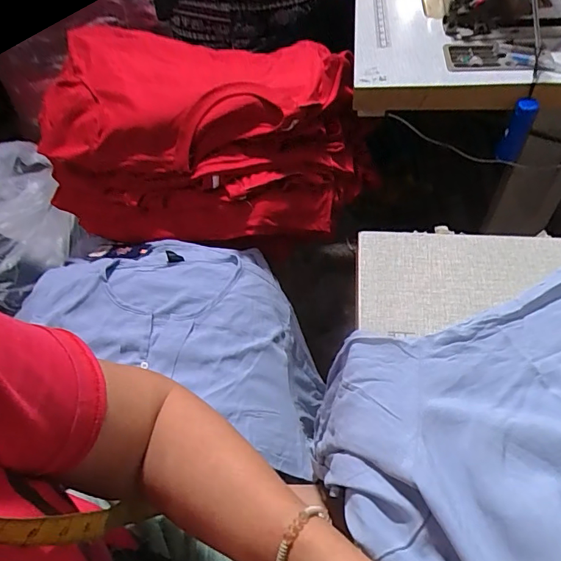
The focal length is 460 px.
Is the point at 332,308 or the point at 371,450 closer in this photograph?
the point at 371,450

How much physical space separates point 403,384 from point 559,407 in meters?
0.114

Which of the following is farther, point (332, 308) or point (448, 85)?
point (332, 308)

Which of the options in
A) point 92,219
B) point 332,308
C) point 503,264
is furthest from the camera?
point 332,308

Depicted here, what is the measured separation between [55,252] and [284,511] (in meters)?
1.113

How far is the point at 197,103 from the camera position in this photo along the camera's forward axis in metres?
0.697

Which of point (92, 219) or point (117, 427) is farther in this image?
point (92, 219)

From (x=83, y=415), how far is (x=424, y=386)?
0.790 feet

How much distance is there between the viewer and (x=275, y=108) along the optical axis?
69.1 cm

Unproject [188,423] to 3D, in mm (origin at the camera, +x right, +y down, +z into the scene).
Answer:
(-67, 104, 334)

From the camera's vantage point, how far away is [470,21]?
2.368ft

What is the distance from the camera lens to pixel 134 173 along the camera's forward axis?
2.375ft

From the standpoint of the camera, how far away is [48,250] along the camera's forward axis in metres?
1.182

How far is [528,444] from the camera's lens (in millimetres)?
308

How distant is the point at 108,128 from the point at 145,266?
8.84 inches

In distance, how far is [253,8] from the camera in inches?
38.41

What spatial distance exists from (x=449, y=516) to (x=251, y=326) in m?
0.432

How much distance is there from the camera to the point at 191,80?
0.775 meters

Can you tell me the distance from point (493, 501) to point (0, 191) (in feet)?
4.193

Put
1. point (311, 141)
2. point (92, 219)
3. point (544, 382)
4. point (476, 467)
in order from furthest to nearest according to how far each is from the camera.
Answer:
point (92, 219), point (311, 141), point (544, 382), point (476, 467)

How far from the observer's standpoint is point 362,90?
67.1 centimetres

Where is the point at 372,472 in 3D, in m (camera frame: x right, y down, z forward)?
(0.063, 0.132, 0.315)

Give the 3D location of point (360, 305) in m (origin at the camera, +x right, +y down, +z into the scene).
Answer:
(0.071, 0.023, 0.409)
